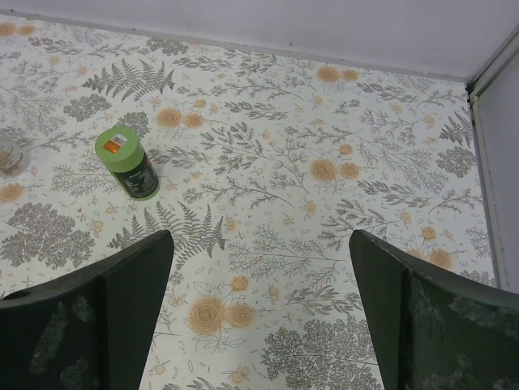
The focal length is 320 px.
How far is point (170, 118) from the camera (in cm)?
51.8
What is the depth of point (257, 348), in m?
0.38
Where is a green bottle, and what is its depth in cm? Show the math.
Location: (119, 149)
Endpoints: (113, 175), (145, 151)
Size in the image = √((145 − 113)² + (175 − 151)²) = 40 px
Actual size ≈ 4.8 cm
Distance from the camera = focal length × actual size / size in the image = 320 × 4.8 / 40 = 38.4 cm
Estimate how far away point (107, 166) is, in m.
0.37
